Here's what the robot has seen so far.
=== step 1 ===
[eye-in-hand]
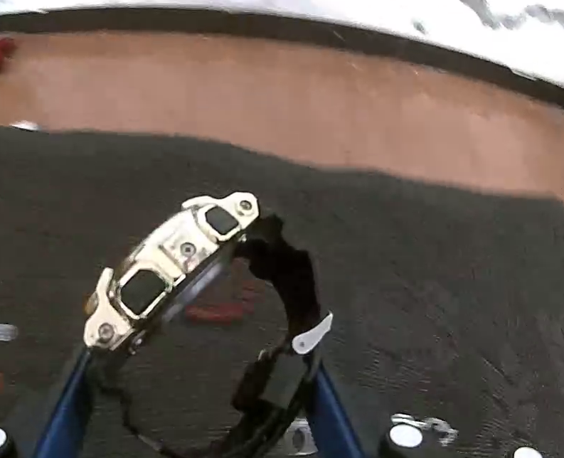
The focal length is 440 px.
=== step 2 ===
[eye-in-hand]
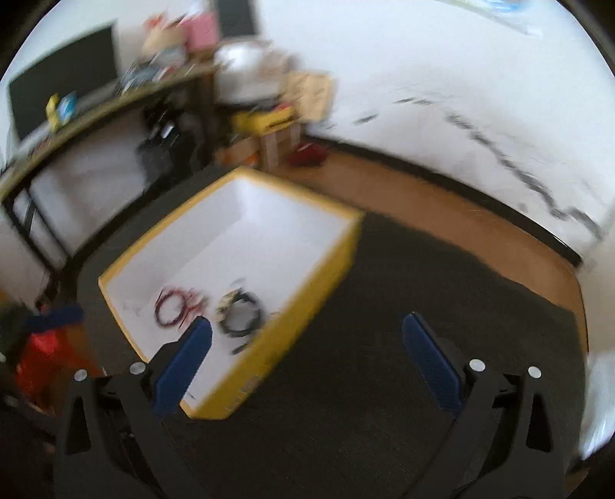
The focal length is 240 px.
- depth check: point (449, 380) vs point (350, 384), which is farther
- Point (350, 384).
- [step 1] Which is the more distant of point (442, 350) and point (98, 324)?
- Point (442, 350).
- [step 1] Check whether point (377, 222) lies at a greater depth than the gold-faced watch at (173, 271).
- Yes.
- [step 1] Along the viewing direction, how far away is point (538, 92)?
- 145 centimeters.
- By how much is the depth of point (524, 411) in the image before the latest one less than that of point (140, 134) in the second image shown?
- 70 centimeters.
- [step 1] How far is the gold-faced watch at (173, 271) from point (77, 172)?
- 28 centimeters.
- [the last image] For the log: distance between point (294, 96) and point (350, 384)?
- 162 centimeters.
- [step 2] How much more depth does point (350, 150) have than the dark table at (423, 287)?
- 121 centimeters.
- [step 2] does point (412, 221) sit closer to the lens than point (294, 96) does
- Yes.
